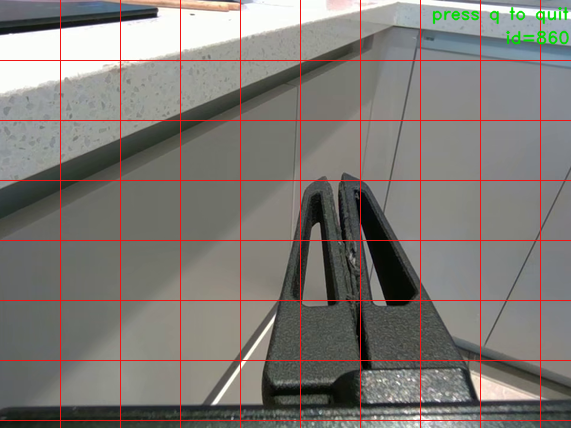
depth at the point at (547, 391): 965 millimetres
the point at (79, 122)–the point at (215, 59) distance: 109 millimetres
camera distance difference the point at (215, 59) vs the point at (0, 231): 64 millimetres
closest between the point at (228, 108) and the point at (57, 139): The point at (57, 139)
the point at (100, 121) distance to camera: 198 millimetres
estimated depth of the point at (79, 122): 188 millimetres
